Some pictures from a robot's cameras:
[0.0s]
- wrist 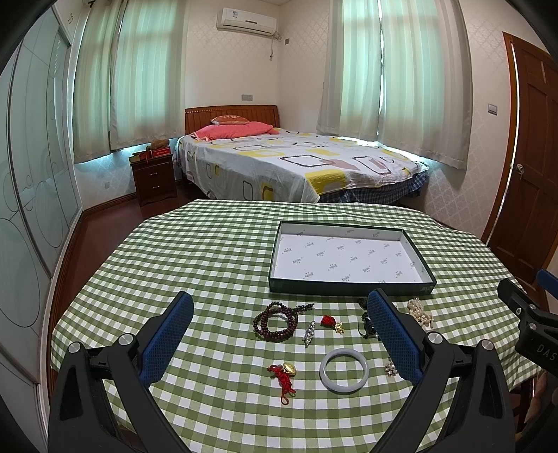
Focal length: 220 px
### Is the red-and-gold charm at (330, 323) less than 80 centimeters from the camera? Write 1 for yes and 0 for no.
1

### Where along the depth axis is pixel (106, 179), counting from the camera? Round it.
roughly 183 centimeters

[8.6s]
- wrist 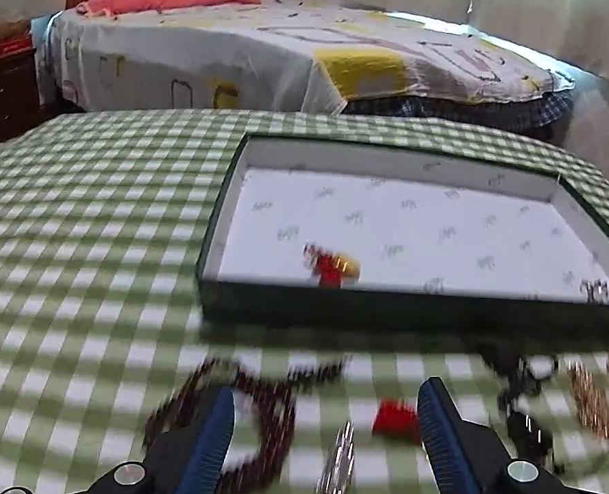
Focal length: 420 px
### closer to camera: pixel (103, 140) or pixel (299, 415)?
pixel (299, 415)

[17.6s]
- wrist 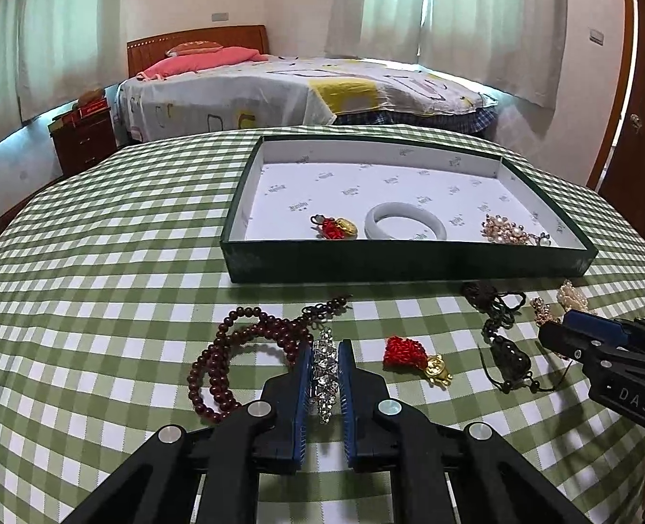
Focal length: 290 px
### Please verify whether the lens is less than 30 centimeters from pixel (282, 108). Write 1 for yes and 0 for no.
0

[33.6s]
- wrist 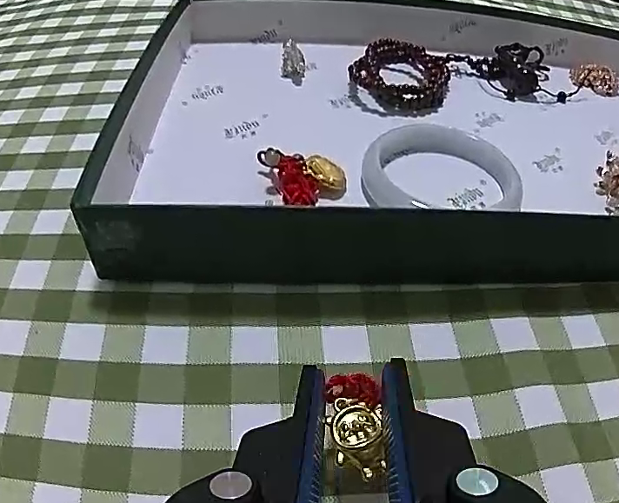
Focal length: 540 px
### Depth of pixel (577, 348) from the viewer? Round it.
roughly 17 centimeters

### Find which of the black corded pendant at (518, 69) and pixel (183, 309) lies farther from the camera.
the black corded pendant at (518, 69)

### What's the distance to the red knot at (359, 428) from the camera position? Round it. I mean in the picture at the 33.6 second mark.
roughly 12 centimeters

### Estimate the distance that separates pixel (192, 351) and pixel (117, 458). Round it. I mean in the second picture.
roughly 7 centimeters

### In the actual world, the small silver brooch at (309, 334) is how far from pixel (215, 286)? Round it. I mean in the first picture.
roughly 19 centimeters

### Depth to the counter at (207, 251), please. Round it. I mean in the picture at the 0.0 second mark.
roughly 47 centimeters

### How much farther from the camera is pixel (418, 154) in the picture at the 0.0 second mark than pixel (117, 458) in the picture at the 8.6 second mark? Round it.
132 centimeters

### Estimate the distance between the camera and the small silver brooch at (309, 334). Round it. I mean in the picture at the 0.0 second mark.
roughly 29 centimeters

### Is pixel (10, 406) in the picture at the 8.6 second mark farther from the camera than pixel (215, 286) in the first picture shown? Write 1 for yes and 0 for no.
0

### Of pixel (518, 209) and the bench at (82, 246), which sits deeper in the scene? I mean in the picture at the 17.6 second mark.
pixel (518, 209)

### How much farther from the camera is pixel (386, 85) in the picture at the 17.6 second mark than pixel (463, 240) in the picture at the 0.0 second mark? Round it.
16 centimeters

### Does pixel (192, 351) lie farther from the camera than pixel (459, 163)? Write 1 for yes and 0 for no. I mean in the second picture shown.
0

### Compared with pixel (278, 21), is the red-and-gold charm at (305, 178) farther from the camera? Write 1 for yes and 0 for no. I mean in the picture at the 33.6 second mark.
0

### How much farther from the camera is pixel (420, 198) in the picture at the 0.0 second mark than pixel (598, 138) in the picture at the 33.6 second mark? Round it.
141 centimeters

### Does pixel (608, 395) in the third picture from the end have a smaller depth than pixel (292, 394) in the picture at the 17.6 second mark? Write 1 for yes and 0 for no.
0

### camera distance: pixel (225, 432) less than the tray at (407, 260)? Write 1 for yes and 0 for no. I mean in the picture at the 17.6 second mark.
1

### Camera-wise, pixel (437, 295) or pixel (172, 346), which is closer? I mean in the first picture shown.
pixel (172, 346)

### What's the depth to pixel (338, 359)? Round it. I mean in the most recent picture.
roughly 16 centimeters

